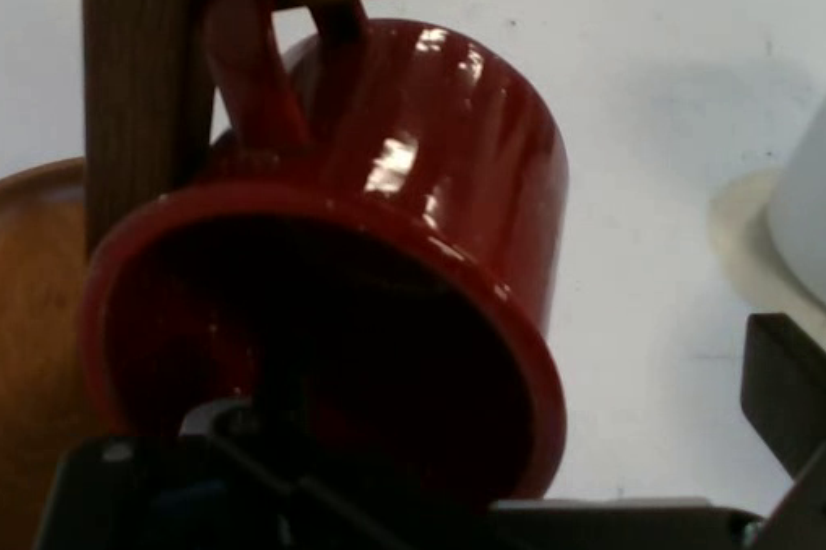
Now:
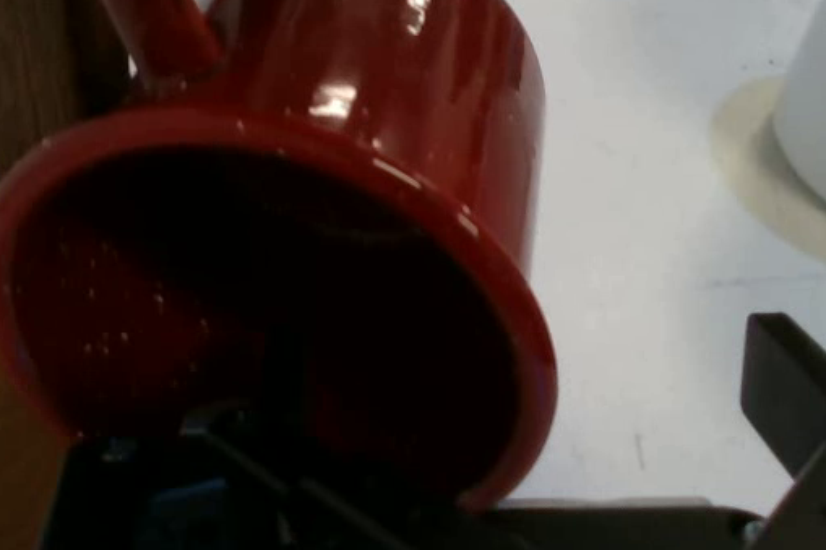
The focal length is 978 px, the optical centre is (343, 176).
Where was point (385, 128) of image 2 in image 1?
[439, 210]
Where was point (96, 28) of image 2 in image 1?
[199, 97]
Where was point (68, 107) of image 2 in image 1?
[165, 162]
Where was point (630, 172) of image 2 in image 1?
[632, 247]
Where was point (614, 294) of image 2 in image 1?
[609, 359]
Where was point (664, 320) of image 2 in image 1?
[653, 387]
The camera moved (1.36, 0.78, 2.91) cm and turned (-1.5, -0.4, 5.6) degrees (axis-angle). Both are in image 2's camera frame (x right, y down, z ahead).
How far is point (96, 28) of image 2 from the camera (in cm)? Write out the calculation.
Same point in image 1: (199, 97)
Lens distortion: small
Without the rotation = (199, 97) rotated by (1.5, 0.4, -5.6) degrees = (197, 85)
Parallax in x = 197 - 96 = 101 px
Pixels from centre = 197 - 343 = -146 px
Depth = (focal length * move right - pixels from centre * move ahead) / parallax = (978 * 1.36 - (-146) * 2.91) / 101 = (1330.08 - (-424.86)) / 101 = 1754.94 / 101 = 17.4 cm
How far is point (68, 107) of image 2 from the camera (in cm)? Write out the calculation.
Same point in image 1: (165, 162)
Lens distortion: small
Without the rotation = (165, 162) rotated by (1.5, 0.4, -5.6) degrees = (170, 154)
Parallax in x = 170 - 68 = 102 px
Pixels from centre = 170 - 343 = -173 px
Depth = (focal length * move right - pixels from centre * move ahead) / parallax = (978 * 1.36 - (-173) * 2.91) / 102 = (1330.08 - (-503.43)) / 102 = 1833.51 / 102 = 18.0 cm
